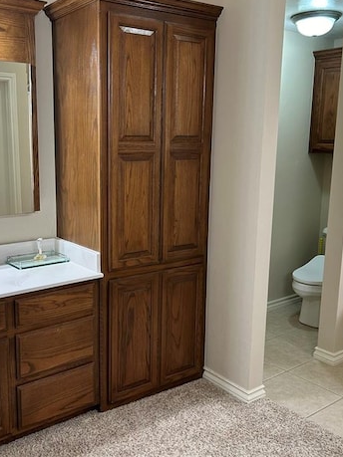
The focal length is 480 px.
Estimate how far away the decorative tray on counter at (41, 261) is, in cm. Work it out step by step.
Edge pixels: (7, 264), (66, 256)
Real span ≈ 32.2 cm
Apparent span = √((66 − 7)² + (264 − 256)²) = 60 px
Depth = focal length × real span ÷ apparent span = 480 × 32.2 ÷ 60 = 257.6 cm
